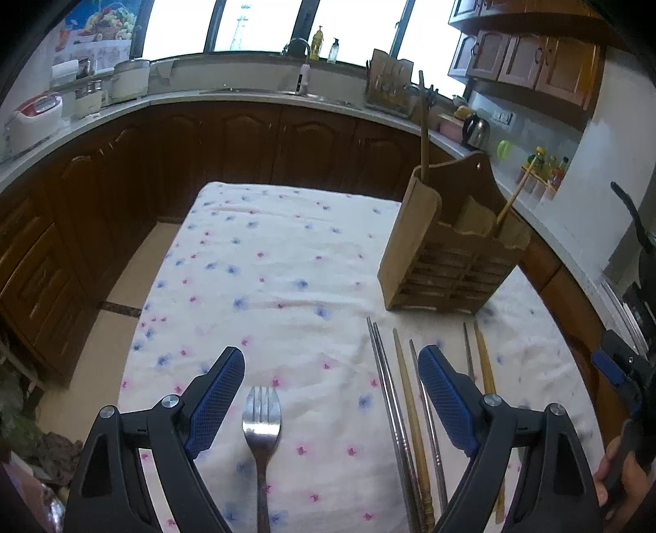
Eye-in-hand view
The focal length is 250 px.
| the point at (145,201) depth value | 108.6 cm |
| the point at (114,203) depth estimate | 81.0 cm |
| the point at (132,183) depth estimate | 91.1 cm |
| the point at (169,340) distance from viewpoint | 20.2 cm |
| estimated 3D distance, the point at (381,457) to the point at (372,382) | 7.1 cm |
